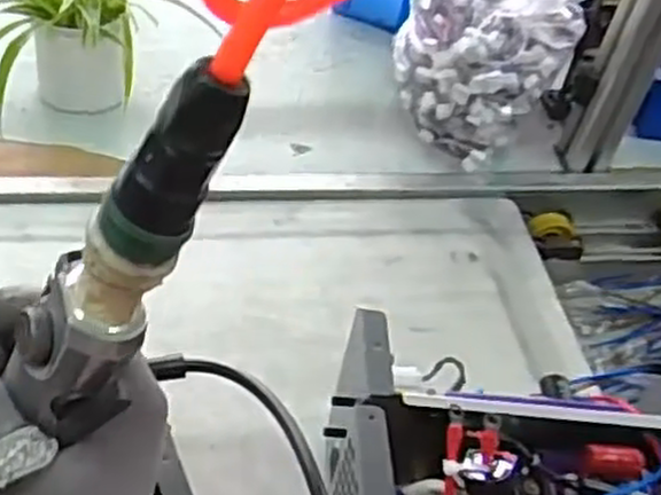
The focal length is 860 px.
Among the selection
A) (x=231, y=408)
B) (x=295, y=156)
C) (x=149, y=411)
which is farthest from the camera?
(x=295, y=156)

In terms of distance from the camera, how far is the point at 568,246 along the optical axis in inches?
33.05

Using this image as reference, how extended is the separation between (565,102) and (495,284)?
24.4cm

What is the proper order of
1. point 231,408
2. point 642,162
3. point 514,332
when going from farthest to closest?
point 642,162, point 514,332, point 231,408

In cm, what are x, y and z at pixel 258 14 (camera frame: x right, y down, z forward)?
(-1.8, -5.6, 21.1)

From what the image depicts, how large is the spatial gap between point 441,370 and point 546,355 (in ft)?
0.742

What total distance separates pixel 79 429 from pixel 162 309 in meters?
0.395

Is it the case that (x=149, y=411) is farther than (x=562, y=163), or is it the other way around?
(x=562, y=163)

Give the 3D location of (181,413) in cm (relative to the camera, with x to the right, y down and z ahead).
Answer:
(-11.1, 12.3, 62.6)

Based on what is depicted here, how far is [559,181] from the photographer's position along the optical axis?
86.6 centimetres

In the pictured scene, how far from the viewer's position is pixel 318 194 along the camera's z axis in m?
0.814

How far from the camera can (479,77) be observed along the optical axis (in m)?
0.792

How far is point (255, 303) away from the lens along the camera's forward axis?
0.701 metres

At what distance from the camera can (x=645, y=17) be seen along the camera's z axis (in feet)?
2.489

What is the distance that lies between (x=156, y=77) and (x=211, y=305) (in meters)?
0.306

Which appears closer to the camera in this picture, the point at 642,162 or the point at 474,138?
the point at 474,138

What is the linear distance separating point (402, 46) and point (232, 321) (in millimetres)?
348

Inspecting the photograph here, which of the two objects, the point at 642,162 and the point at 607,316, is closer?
the point at 607,316

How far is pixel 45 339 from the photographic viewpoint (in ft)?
0.879

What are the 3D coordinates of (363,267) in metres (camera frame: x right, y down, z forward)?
(0.025, 0.018, 0.755)

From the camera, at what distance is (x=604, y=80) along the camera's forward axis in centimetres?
81.3

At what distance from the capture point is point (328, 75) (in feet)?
3.013

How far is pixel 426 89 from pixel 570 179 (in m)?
0.163
